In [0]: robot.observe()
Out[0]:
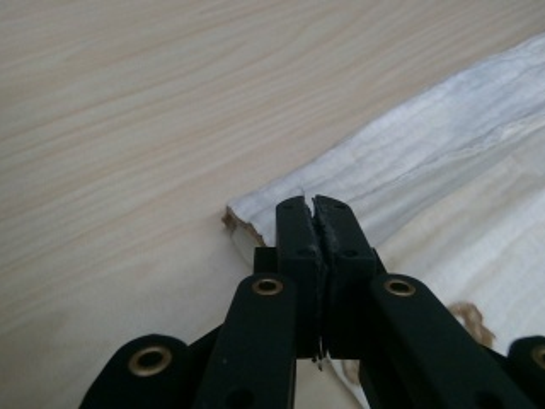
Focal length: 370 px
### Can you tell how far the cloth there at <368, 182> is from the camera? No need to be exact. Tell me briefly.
Somewhere near 193 mm.

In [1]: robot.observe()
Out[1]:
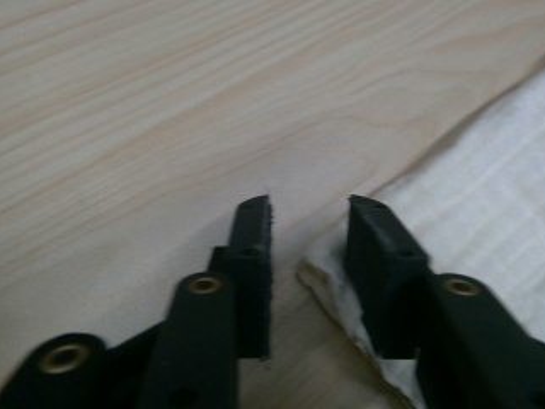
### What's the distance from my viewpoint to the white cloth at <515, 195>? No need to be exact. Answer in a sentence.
It's roughly 124 mm from the lens.

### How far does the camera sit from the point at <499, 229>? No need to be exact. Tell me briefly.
Roughly 119 mm.

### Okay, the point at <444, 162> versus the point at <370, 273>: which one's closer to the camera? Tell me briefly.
The point at <370, 273>.

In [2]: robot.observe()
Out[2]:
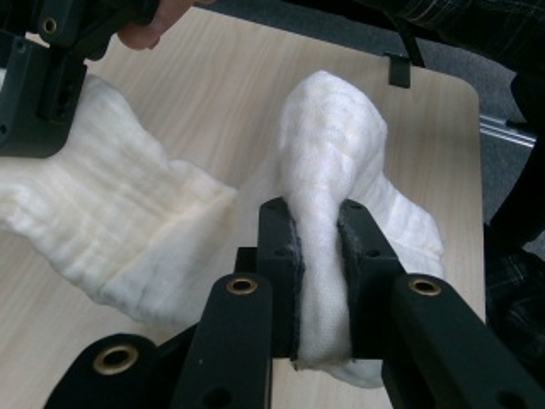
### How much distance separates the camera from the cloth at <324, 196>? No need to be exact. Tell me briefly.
Maybe 100 mm.

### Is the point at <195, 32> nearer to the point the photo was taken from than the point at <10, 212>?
no

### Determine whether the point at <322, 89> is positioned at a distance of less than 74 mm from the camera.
no

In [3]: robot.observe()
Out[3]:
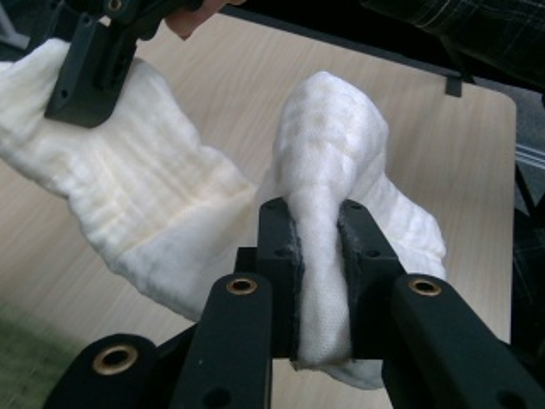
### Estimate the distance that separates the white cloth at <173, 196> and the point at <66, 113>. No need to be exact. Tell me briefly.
About 49 mm, straight-line.

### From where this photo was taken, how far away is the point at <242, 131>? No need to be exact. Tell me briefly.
Estimated at 430 mm.

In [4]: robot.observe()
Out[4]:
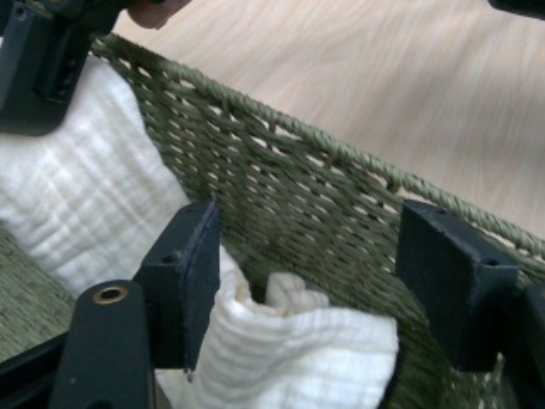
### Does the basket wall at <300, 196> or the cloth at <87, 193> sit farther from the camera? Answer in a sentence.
The basket wall is deeper.

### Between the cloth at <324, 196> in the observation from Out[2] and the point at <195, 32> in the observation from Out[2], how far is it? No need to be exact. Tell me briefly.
Estimated: 353 mm.

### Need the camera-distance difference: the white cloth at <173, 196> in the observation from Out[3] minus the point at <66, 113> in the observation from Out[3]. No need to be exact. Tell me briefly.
Just about 22 mm.

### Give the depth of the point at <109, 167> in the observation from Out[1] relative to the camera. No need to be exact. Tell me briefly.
Somewhere near 124 mm.

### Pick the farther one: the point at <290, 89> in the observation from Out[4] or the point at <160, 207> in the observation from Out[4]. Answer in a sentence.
I'd go with the point at <290, 89> in the observation from Out[4].

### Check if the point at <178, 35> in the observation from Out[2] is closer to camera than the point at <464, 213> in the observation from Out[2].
no

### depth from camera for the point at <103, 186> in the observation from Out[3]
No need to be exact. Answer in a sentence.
Its depth is about 145 mm.

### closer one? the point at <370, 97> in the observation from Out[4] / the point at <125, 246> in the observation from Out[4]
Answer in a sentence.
I'd say the point at <125, 246> in the observation from Out[4].

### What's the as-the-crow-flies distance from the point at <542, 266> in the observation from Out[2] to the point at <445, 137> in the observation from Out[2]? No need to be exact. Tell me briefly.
approx 166 mm

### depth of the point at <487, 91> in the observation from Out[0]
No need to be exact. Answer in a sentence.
That's 234 mm.

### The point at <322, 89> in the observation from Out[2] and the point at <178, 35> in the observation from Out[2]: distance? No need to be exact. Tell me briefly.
Just about 317 mm.

